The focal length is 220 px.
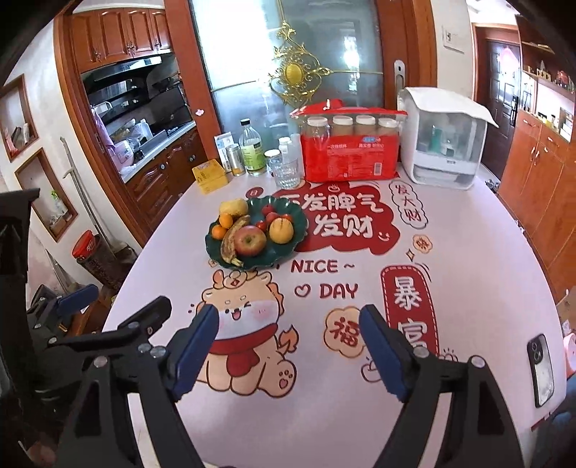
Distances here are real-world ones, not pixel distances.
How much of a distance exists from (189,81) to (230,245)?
25.44 inches

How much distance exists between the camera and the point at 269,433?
0.236 metres

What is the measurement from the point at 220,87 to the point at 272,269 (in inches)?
26.60

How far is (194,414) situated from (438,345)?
1.385 ft

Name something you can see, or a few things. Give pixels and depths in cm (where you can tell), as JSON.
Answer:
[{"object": "spotted banana", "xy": [230, 239], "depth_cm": 46.9}, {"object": "red apple", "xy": [250, 241], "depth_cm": 44.1}, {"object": "yellow-orange fruit", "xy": [281, 230], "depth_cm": 45.0}, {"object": "phone", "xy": [540, 367]}, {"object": "dark green plate", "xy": [281, 252], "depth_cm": 46.2}]

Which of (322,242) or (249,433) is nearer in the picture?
(249,433)

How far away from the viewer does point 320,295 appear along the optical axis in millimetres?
391

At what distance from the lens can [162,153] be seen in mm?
1417

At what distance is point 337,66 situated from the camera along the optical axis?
1.697 feet

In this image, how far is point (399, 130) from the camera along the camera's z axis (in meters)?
0.505

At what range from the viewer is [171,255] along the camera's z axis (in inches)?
20.64

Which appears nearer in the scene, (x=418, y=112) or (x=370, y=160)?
(x=418, y=112)

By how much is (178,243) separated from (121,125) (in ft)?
6.044

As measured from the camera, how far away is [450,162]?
1.561 feet

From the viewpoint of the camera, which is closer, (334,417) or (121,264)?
(334,417)

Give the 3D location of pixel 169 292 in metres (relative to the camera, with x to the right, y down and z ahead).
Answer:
(-0.273, 0.101, 0.441)

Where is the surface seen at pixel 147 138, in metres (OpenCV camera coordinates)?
(-1.135, -0.876, 1.331)

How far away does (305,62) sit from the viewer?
0.521 meters
